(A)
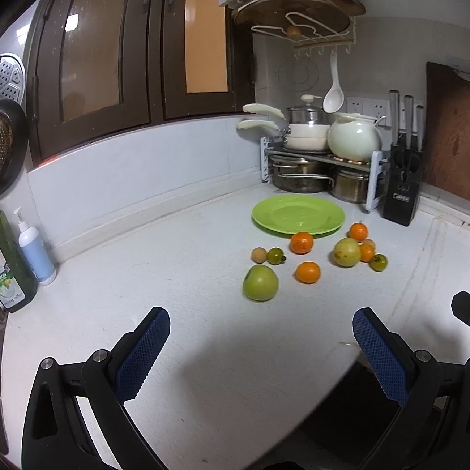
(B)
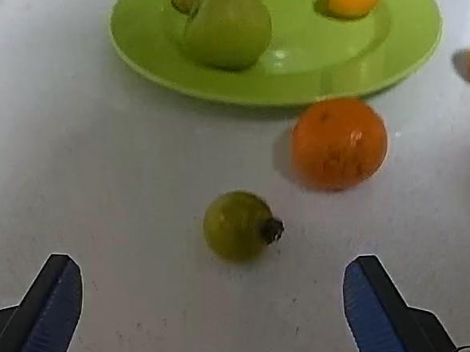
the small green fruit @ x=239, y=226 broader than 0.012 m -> Yes.
